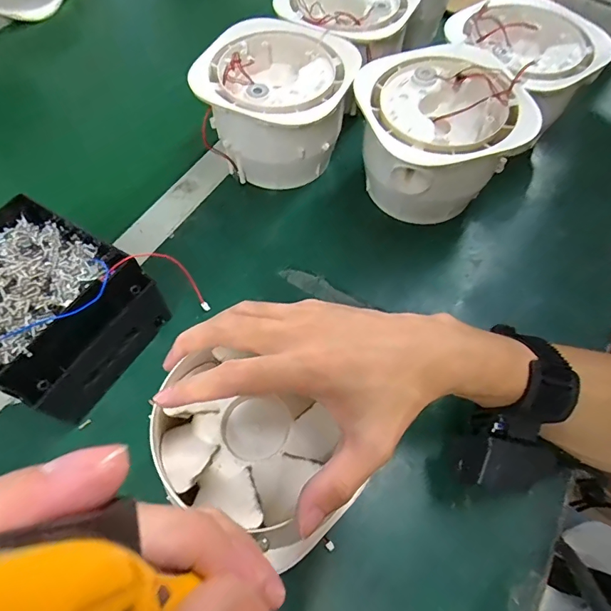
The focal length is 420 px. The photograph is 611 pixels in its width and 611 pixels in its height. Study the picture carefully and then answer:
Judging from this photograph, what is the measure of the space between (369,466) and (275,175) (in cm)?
31.5

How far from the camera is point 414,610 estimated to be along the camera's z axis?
268 millimetres

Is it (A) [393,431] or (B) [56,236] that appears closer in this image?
(A) [393,431]

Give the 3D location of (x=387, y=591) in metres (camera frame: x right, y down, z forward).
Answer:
(0.053, 0.185, 0.274)

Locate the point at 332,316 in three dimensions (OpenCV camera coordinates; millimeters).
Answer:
(16, 6, 243)

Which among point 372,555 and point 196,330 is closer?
point 196,330

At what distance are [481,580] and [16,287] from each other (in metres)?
0.373

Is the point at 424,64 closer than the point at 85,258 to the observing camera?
No

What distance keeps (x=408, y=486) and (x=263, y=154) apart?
313 millimetres

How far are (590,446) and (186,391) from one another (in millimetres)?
262

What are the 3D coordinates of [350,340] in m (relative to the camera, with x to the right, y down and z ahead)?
(0.024, 0.019, 0.224)

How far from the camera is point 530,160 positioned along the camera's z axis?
49.2 cm

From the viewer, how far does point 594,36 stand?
1.442 feet

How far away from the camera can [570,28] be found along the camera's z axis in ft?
1.500

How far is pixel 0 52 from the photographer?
679mm

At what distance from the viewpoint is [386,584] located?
275mm

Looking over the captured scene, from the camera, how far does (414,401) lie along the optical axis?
0.222m

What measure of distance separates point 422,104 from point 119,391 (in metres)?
0.365

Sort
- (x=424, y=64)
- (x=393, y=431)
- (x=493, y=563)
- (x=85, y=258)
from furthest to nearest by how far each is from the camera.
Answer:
(x=424, y=64), (x=85, y=258), (x=493, y=563), (x=393, y=431)

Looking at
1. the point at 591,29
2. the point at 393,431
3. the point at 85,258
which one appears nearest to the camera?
the point at 393,431

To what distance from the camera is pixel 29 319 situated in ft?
0.972

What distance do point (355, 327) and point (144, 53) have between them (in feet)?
3.399

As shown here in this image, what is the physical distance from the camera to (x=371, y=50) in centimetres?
44.7
